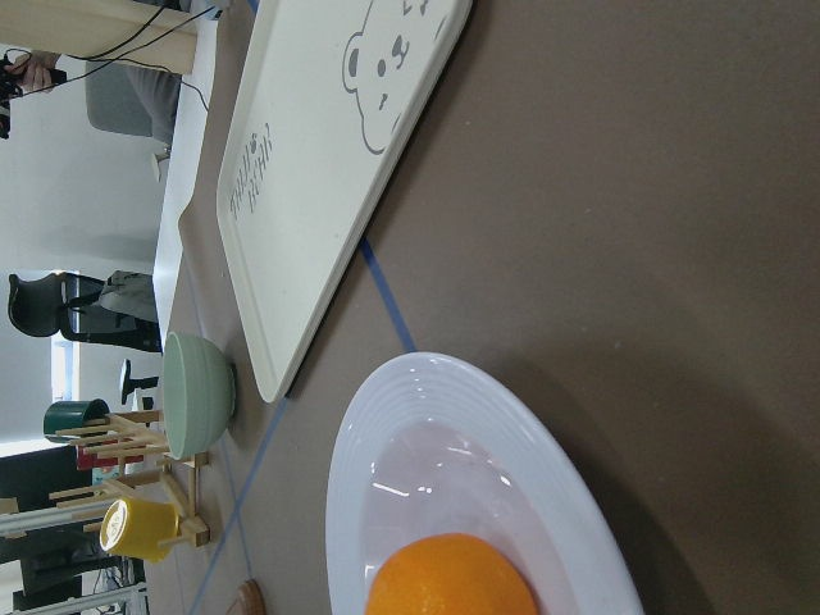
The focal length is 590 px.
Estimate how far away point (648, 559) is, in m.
0.196
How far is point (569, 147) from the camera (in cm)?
22.3
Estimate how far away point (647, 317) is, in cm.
19.5
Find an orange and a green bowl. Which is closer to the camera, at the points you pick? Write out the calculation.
Orange: at (449, 573), depth ≈ 22.6 cm
Green bowl: at (197, 374), depth ≈ 58.6 cm
Depths: 22.6 < 58.6
Answer: orange
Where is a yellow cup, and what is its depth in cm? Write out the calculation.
Location: (135, 528)
Opposite edges: (102, 520), (175, 536)
Size in the image = √((175 - 102)² + (536 - 520)²) = 75 px
True size ≈ 9.4 cm
Depth = focal length × true size / size in the image = 590 × 9.4 / 75 = 73.9 cm
